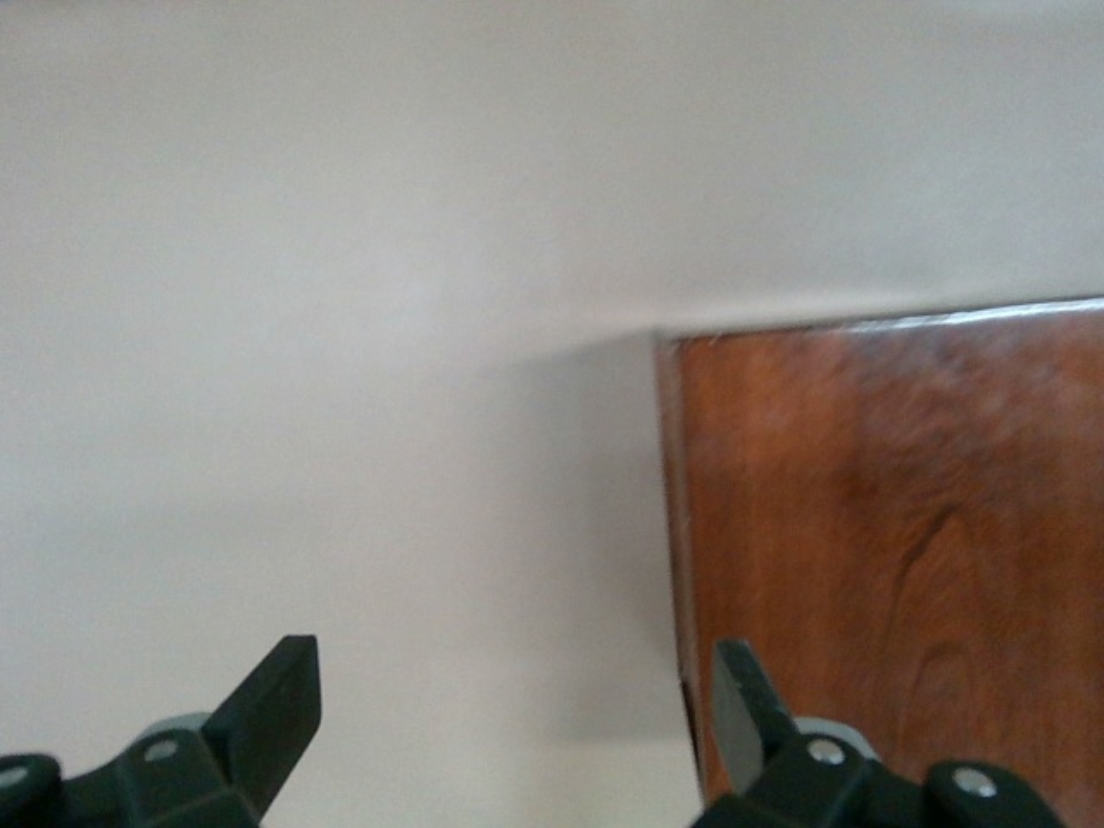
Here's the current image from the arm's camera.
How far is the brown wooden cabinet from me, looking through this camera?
about 40.0 centimeters

